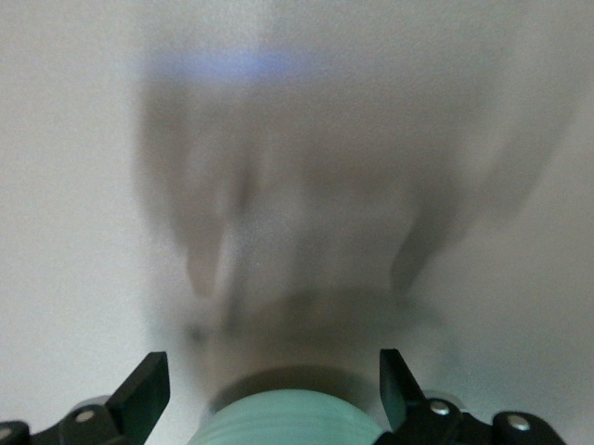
ok so the surface at (239,31) and the surface at (166,183), which one is further away from the camera in this shot The surface at (166,183)
How do the surface at (143,240) and the surface at (70,66) compare, which is closer to the camera? The surface at (70,66)
Depth to the surface at (38,147), please. 13.6 centimeters
20 centimeters: is the surface at (555,136) farther than that from the camera? No
